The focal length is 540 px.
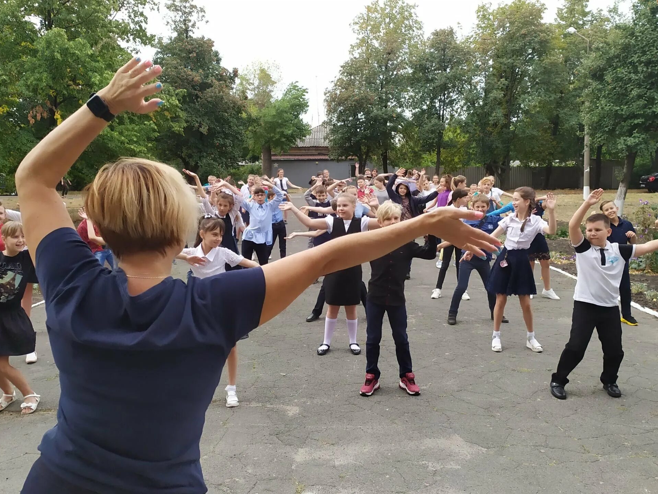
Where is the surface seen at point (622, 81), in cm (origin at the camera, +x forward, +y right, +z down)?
(2114, 1148, -648)

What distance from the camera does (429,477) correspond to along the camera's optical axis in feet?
12.6

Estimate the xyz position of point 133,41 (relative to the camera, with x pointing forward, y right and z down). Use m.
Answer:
(24.27, -8.69, -9.14)

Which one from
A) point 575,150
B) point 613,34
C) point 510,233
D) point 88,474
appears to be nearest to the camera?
point 88,474

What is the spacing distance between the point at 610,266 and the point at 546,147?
1482 inches

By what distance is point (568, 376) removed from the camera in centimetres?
582

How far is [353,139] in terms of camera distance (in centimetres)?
4036

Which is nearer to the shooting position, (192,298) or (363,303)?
(192,298)

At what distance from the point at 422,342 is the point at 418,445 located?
9.35 feet

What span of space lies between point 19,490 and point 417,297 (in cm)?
707

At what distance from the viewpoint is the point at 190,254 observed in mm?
5163

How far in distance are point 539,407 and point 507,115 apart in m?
35.9

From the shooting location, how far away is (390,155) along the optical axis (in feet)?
141

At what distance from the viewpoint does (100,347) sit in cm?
131

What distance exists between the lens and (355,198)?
22.1 feet

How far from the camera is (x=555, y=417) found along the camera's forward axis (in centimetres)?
481

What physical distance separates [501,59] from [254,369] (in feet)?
119

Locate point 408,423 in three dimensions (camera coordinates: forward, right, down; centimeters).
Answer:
(472, 69, 153)

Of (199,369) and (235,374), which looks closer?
(199,369)

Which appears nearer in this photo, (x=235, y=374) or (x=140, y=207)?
(x=140, y=207)

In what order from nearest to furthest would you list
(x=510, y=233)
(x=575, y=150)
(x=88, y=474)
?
(x=88, y=474), (x=510, y=233), (x=575, y=150)

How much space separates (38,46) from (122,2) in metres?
7.32

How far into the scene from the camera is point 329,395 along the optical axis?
536 cm
